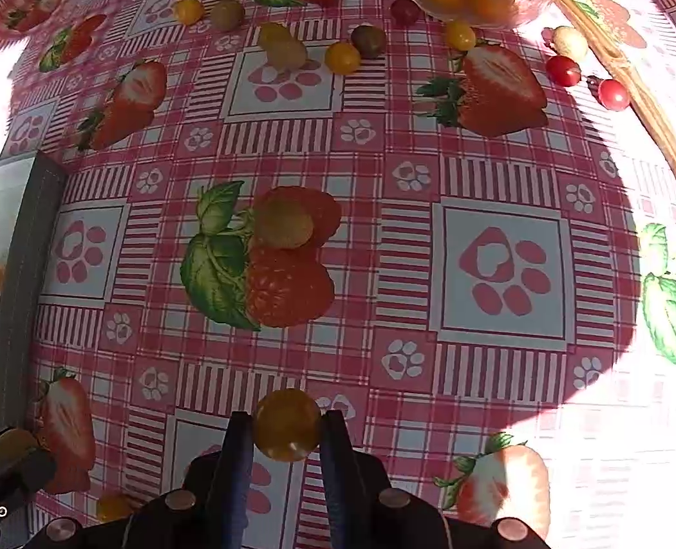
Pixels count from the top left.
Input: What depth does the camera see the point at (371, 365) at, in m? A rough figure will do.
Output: approximately 0.18 meters
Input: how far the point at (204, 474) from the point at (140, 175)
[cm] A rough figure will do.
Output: approximately 21 centimeters
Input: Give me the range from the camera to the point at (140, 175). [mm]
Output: approximately 228 millimeters
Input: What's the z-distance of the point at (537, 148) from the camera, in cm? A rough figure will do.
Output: approximately 20 centimeters
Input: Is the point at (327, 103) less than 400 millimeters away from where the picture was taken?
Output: yes
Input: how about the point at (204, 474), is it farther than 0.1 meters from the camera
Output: no
